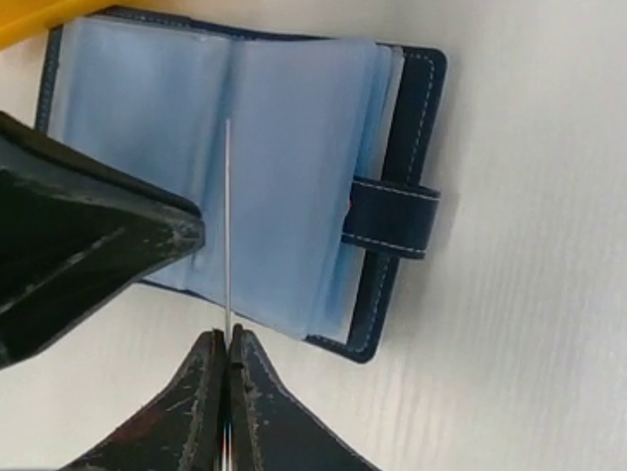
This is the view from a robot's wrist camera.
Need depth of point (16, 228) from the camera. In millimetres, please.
That's 182 mm.
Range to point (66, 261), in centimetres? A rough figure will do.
20 cm, roughly.
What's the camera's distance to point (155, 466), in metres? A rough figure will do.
Around 0.07 m.
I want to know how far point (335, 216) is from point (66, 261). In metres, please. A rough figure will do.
roughly 0.09 m
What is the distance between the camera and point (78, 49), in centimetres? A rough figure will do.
26 cm from the camera.
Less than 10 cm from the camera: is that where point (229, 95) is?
No
